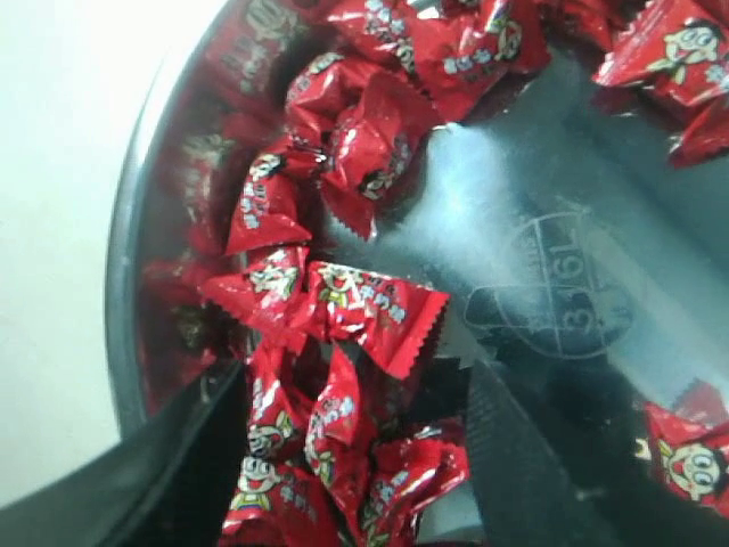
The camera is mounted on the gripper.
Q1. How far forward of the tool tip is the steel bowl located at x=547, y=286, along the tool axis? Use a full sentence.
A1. Along the gripper's pointing direction, the steel bowl located at x=547, y=286 lies ahead of the fingertips by 1.4 inches.

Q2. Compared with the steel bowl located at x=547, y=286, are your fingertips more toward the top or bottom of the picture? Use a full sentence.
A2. The fingertips are closer to the bottom edge than the steel bowl located at x=547, y=286.

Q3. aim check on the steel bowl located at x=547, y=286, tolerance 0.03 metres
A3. No

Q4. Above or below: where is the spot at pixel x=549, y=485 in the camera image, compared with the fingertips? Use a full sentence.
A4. In the camera image, the spot at pixel x=549, y=485 is below the fingertips.

